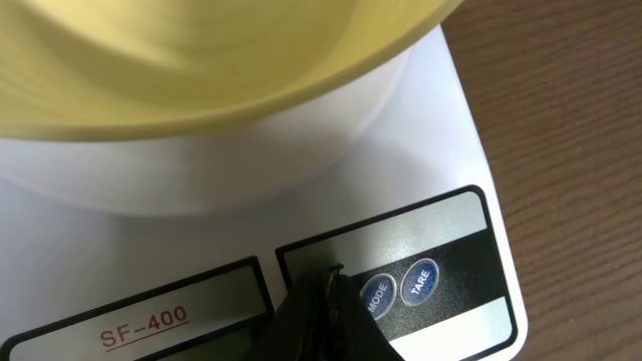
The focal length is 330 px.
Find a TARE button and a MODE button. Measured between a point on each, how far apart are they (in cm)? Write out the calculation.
TARE button: pixel (419, 283), depth ≈ 10.1 cm
MODE button: pixel (374, 294), depth ≈ 9.9 cm
Difference in the image plane ≈ 1.5 cm
Depth difference = 10.1 - 9.9 = 0.2 cm
Total distance = √(difference in the image plane² + depth difference²) = √(1.5² + 0.2²) = 1.5 cm
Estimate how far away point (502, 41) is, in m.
0.13
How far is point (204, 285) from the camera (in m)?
0.09
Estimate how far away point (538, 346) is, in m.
0.12
